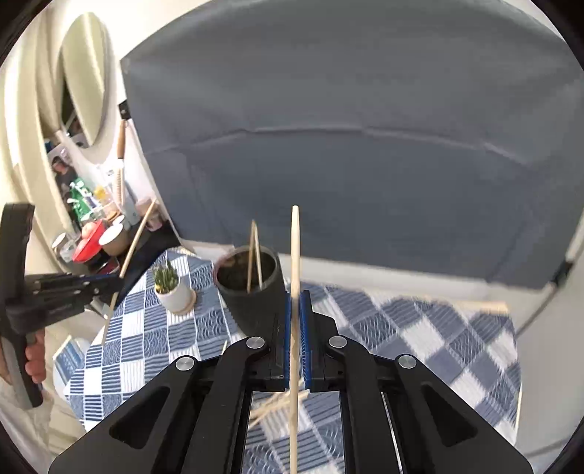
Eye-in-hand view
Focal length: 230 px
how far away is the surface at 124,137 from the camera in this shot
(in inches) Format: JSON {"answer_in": 18.4}
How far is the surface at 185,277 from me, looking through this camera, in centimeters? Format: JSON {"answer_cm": 55.6}
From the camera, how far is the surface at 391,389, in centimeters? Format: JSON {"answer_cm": 6.1}
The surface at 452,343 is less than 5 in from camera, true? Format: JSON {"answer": false}
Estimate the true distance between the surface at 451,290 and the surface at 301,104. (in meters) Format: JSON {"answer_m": 0.518}
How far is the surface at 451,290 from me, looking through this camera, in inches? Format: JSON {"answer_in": 17.3}
